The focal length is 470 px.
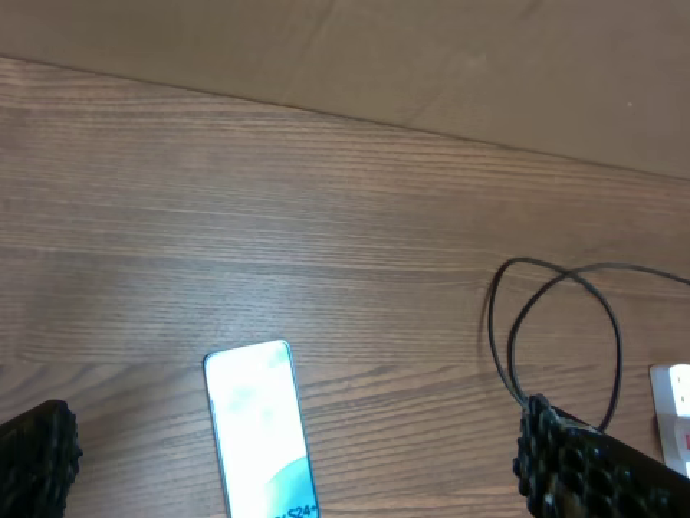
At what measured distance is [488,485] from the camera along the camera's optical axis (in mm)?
479

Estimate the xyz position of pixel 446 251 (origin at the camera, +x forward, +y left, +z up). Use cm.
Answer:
(51.4, -10.7, 0.8)

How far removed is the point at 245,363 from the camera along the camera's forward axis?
1.293 feet

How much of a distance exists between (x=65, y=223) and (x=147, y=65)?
15.6 cm

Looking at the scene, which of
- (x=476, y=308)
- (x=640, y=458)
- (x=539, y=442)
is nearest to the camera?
(x=640, y=458)

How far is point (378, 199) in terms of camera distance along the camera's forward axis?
1.617 ft

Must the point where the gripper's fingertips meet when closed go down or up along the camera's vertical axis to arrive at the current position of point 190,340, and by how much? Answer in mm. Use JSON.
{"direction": "down", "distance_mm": 35}

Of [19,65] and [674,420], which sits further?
[674,420]

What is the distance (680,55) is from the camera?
0.430 m

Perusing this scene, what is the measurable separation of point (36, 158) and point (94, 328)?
0.492 feet

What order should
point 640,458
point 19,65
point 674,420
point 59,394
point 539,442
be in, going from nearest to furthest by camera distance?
point 640,458, point 539,442, point 59,394, point 19,65, point 674,420

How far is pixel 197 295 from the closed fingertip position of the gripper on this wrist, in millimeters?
326

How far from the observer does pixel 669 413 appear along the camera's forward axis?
1.898 ft

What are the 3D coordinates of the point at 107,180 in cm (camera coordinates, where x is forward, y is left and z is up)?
(38.6, 20.5, 6.8)

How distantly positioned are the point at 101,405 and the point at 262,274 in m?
0.171

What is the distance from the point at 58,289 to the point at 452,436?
386 millimetres

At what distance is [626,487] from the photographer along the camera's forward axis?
70 millimetres

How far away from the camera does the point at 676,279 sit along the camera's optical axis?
656mm

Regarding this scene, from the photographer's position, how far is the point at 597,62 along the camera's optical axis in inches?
16.99

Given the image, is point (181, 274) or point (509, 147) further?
point (509, 147)

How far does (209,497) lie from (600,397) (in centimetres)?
44.6

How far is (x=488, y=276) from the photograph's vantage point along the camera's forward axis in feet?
1.737

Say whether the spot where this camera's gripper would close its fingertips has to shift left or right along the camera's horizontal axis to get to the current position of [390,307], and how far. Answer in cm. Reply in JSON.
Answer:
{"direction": "right", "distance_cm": 5.4}

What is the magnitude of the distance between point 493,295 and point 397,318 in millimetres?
124

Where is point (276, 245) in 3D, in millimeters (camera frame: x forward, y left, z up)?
(437, 65, 13)

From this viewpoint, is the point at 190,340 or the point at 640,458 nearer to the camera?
the point at 640,458

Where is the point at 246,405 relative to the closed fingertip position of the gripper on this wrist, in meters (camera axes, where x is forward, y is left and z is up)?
(0.293, 0.074, -0.089)
